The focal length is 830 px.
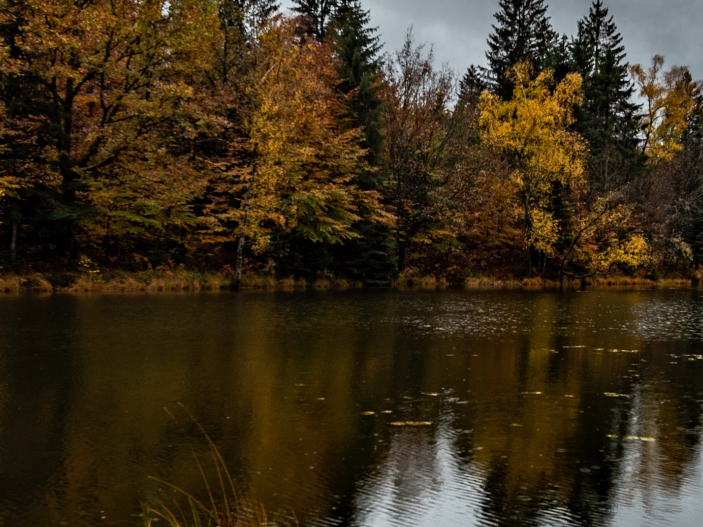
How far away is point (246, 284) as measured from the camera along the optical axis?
122 ft

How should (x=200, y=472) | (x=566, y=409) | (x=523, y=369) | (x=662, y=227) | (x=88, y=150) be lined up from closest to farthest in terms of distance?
(x=200, y=472) → (x=566, y=409) → (x=523, y=369) → (x=88, y=150) → (x=662, y=227)

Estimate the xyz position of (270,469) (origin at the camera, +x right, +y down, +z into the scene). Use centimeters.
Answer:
(-76, 205, 867)

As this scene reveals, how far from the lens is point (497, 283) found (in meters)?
45.5

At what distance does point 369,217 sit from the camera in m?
39.3

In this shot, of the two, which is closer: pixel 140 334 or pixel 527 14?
pixel 140 334

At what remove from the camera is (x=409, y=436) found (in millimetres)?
10106

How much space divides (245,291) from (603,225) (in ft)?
74.1

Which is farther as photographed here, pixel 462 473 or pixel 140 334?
pixel 140 334

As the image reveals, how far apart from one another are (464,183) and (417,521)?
1510 inches

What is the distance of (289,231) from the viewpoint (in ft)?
127

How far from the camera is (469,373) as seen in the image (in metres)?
14.8

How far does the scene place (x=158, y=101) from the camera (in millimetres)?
33915

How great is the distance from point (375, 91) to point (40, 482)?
3710 cm

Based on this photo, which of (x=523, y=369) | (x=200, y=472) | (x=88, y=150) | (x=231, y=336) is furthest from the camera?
(x=88, y=150)

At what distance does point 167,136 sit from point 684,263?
3470 cm

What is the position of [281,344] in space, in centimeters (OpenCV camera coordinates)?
(-140, 171, 1840)

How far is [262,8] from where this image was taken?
5206 centimetres

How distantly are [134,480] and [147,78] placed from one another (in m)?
28.0

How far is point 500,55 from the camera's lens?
5874 centimetres

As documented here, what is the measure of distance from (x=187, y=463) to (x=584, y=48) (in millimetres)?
56308

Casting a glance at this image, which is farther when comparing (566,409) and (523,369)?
(523,369)

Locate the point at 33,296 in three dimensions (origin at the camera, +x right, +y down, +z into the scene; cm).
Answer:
(-1062, 103, 3017)
